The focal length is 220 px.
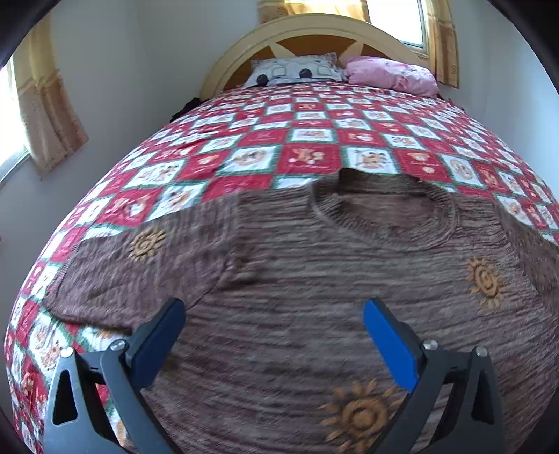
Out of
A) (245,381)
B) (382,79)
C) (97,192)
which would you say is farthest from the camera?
(382,79)

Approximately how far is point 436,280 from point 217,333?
0.184 meters

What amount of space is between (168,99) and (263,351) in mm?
2092

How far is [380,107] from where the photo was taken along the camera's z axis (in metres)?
0.524

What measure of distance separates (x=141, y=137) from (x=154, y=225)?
5.373ft

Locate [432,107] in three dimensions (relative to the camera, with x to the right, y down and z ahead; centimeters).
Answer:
(68.9, -56.4, 59.3)

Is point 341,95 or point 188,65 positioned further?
point 188,65

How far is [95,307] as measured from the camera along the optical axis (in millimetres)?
168

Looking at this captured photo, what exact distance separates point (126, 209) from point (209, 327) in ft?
0.939

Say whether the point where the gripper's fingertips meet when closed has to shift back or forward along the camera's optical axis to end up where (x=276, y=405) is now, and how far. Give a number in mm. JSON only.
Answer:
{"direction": "back", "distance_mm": 27}

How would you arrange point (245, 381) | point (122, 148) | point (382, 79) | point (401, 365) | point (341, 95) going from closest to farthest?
point (401, 365) → point (245, 381) → point (341, 95) → point (382, 79) → point (122, 148)

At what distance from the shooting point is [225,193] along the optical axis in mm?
275

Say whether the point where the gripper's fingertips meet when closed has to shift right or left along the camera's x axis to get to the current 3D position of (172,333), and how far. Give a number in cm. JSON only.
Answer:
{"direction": "left", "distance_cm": 5.0}

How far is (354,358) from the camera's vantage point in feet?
0.388

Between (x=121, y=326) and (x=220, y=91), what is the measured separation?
178.3 centimetres

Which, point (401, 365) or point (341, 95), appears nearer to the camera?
point (401, 365)

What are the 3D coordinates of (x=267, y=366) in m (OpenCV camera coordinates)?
(-0.004, 0.086, 0.124)

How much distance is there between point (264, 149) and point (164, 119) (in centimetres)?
183.1

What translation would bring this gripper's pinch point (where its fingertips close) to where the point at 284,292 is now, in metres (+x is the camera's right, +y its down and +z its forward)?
(0.009, 0.008, 0.033)

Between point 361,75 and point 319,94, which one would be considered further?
point 361,75

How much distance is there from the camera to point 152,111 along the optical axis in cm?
140.4

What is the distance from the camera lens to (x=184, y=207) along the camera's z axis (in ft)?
0.897

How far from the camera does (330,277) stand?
0.544 feet

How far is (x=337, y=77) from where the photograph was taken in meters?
0.952

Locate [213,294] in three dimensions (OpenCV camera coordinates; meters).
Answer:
(-0.049, 0.047, 0.169)

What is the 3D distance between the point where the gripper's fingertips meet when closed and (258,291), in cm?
3.8

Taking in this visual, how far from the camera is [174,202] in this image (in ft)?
0.943
